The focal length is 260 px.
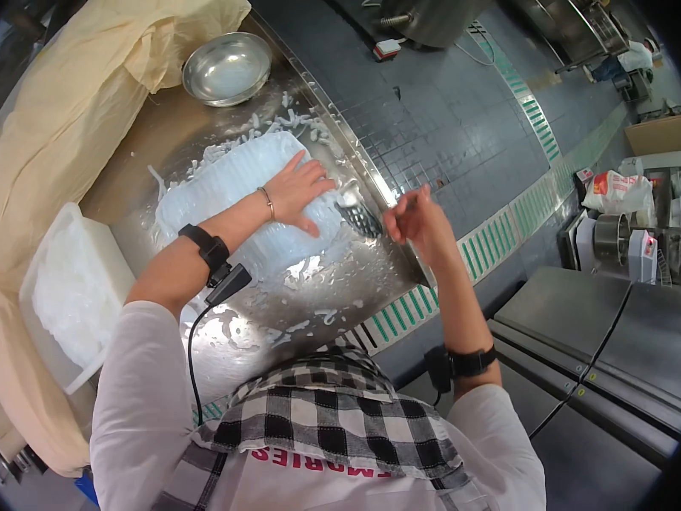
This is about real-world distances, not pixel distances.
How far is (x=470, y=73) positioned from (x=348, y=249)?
176.3 centimetres

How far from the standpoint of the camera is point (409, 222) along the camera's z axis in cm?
35.4

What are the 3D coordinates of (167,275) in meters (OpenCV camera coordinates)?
(-0.172, 0.020, 0.220)

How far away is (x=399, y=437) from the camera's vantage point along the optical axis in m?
0.20

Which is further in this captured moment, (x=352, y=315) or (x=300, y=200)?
(x=352, y=315)

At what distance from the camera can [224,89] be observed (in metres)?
0.39

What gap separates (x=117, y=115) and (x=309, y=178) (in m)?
0.39

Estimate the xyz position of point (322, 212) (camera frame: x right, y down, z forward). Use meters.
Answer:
(-0.029, -0.072, 0.434)

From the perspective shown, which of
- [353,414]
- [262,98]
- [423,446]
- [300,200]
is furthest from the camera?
[262,98]

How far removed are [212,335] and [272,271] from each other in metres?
0.18

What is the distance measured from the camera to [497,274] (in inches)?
54.29

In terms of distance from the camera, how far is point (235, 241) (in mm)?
315

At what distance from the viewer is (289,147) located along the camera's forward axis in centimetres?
43.6

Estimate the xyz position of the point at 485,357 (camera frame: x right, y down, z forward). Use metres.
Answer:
(0.205, 0.140, 0.305)

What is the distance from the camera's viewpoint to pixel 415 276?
50.3cm

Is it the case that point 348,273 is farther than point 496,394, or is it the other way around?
point 348,273

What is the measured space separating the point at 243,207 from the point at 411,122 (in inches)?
47.94

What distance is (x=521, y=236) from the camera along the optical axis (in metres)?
1.41

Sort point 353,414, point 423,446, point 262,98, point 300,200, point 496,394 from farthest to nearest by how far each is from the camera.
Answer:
point 262,98 → point 300,200 → point 496,394 → point 353,414 → point 423,446

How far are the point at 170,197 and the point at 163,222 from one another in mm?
50

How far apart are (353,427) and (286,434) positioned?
0.07 m

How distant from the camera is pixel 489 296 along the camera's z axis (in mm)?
1276
